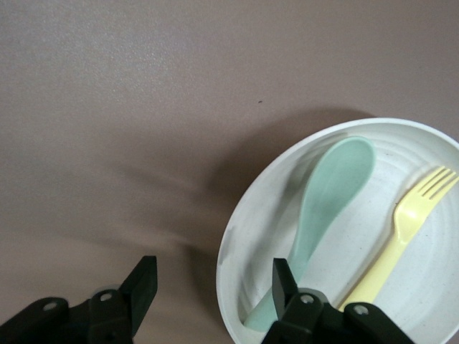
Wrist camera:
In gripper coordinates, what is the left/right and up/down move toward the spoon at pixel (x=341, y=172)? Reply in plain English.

You'd move 81 mm right and 63 mm up.

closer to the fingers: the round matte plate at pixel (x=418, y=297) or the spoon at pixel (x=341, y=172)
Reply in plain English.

Pretty sure it's the spoon.

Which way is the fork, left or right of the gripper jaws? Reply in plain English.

Right for the fork.

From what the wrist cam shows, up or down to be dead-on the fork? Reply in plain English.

Looks like up.

